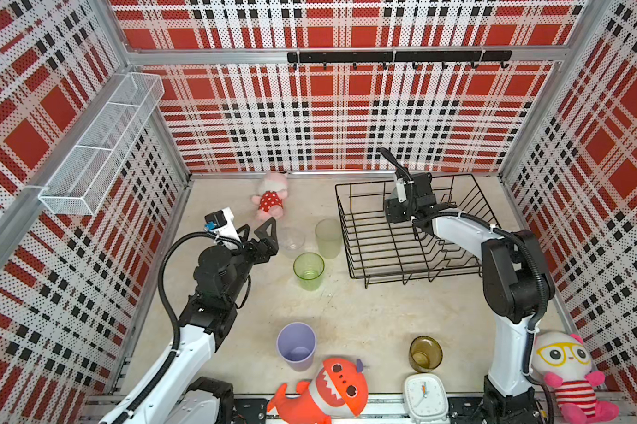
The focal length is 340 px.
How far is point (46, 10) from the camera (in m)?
0.68
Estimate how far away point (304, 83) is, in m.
1.00
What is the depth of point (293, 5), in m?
0.83
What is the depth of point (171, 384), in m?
0.47
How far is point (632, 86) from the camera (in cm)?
75.2
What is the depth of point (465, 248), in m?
0.65
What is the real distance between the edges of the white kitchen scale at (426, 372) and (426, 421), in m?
0.10
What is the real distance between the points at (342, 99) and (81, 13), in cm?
67.9
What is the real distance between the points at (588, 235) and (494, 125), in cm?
44.5
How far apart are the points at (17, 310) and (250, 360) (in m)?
0.47
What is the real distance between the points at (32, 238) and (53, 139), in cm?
20.4
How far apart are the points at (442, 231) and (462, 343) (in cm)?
34.2
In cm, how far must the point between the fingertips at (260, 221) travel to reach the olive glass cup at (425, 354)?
51.8
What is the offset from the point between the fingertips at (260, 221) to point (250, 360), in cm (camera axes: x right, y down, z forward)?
-3.5, 34.3, 4.9
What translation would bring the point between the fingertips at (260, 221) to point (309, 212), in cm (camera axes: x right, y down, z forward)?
9.2, -1.5, 34.7
